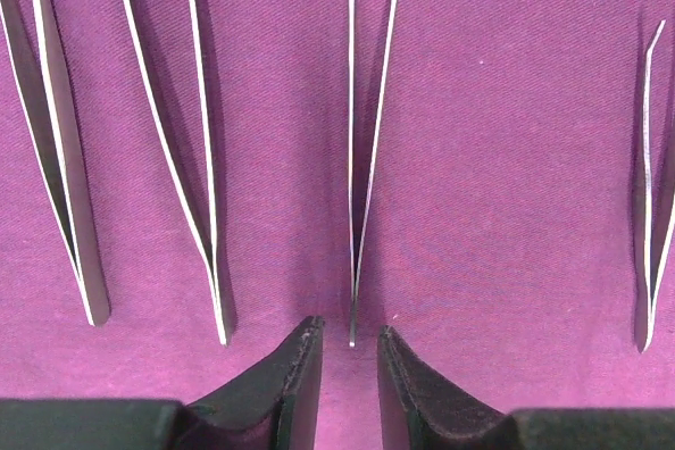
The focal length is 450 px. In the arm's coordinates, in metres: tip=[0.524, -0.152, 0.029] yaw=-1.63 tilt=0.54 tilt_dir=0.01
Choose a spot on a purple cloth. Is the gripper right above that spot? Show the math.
Purple cloth: at (498, 259)
Going straight down, the gripper lands at: (348, 325)
Offset right in the image ≈ 0.048 m
Offset up in the image ≈ 0.025 m
Image right, in the arm's axes = (cos(yaw), sin(yaw)) = (cos(-1.63), sin(-1.63)) = (-0.059, -0.998)
Image up, in the arm's axes = (-sin(yaw), cos(yaw)) = (0.998, -0.059)
Move = offset right × image right + offset up × image up = 0.048 × (-0.059, -0.998) + 0.025 × (0.998, -0.059) = (0.022, -0.049) m
Goal = tip + move = (0.524, -0.152) + (0.022, -0.049) = (0.546, -0.201) m
Length of the move = √(0.022² + (-0.049)²) = 0.054 m
Lined up (within 0.02 m)? 0.054 ≥ 0.02, so no
